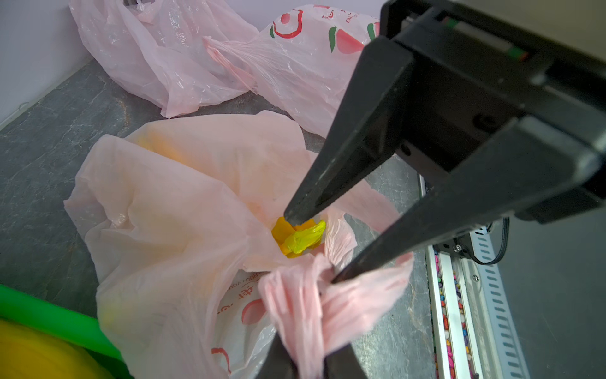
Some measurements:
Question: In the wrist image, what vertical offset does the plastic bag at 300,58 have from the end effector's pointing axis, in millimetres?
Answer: 107 millimetres up.

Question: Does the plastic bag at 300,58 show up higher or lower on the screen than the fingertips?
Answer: The plastic bag at 300,58 is higher in the picture.

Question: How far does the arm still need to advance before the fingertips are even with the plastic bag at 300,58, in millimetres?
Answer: About 348 millimetres, forward only.

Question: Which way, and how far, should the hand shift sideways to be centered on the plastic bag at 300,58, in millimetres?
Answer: Approximately 9 millimetres left.

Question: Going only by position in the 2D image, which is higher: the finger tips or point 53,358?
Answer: In the 2D image, the finger tips appear higher than point 53,358.

